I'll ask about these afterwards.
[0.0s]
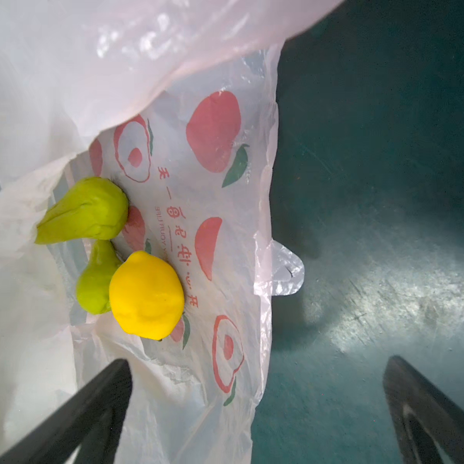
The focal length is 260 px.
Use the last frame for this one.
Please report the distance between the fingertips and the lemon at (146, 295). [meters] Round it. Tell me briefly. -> Around 0.19 m to the lemon at (146, 295).
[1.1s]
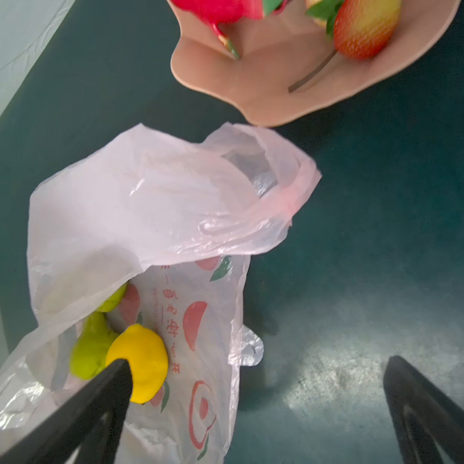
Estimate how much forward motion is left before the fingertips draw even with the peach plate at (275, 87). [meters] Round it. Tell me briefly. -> 0.18 m ahead.
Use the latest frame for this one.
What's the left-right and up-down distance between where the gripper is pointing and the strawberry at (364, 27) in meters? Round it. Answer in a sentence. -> I'd say 0.07 m to the right and 0.12 m up.
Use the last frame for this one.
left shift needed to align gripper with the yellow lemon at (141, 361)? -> Yes.
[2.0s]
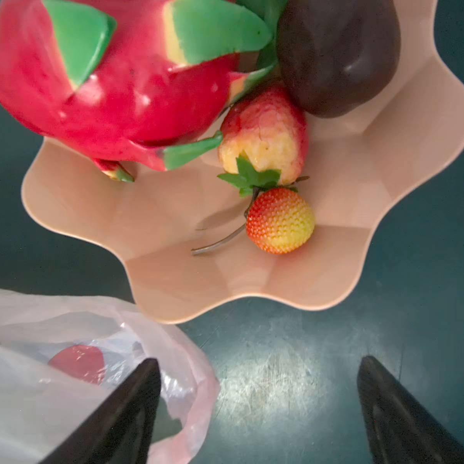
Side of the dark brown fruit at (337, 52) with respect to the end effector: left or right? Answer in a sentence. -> For the dark brown fruit at (337, 52), it's right.
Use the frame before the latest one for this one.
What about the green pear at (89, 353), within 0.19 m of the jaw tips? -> No.
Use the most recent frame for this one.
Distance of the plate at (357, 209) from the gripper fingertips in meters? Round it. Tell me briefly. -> Roughly 0.10 m.
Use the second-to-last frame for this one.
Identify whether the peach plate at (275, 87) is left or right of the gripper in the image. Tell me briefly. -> Looks like right.
